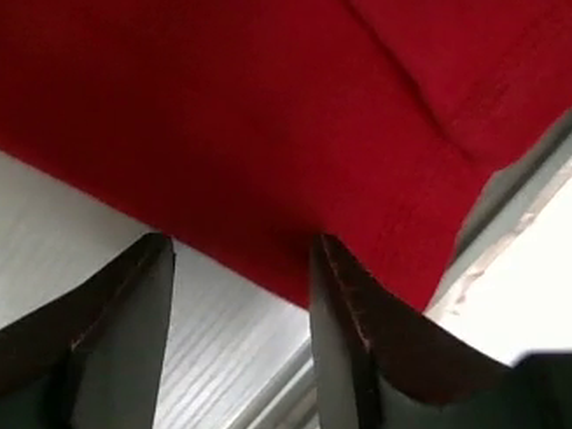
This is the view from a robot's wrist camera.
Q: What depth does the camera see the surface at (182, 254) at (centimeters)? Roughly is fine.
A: around 15 cm
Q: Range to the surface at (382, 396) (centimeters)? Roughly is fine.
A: around 6 cm
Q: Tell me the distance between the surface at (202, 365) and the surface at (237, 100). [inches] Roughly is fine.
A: around 3 in
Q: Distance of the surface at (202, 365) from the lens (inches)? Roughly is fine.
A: around 7 in
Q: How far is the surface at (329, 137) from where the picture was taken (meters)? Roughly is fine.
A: around 0.14 m
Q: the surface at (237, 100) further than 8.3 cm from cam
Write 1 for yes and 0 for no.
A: 1
